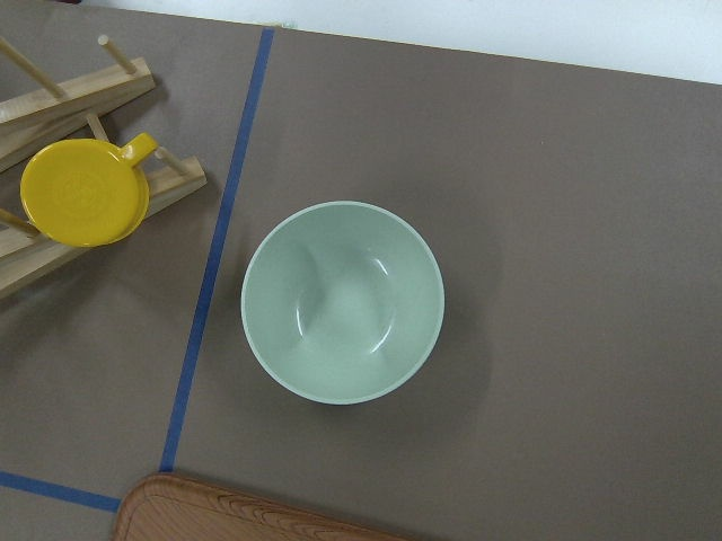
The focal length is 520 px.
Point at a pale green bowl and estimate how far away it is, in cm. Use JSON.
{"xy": [342, 295], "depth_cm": 39.3}
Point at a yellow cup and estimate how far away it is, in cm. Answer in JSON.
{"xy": [84, 186], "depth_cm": 32.3}
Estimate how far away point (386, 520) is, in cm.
37.1
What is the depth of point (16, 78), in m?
0.46
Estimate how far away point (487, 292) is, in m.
0.39
